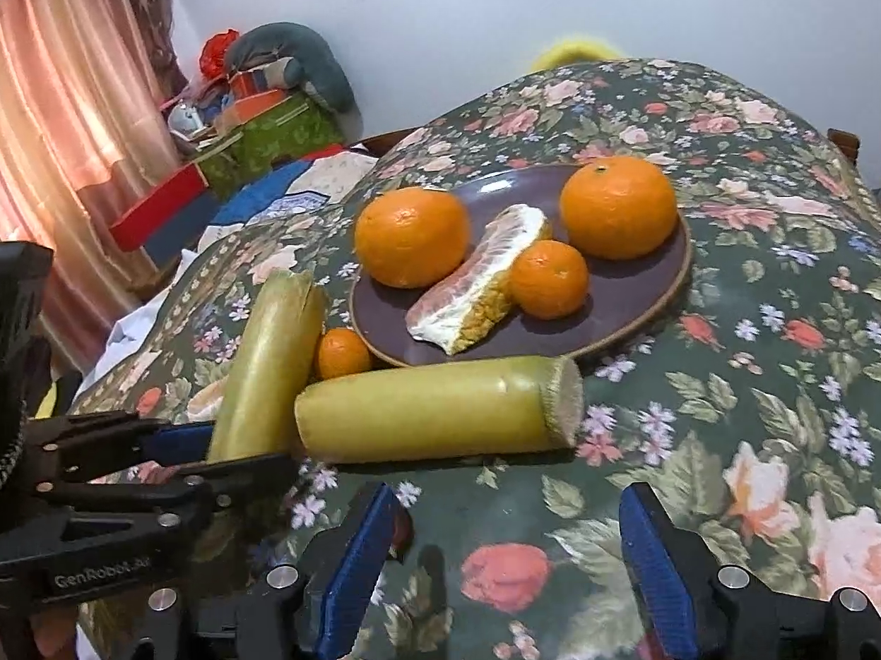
### How wide is the tiny orange at <550, 272> from the gripper's point of view?
3.5 cm

### i need the depth for the plate at <629, 294>
20.3 cm

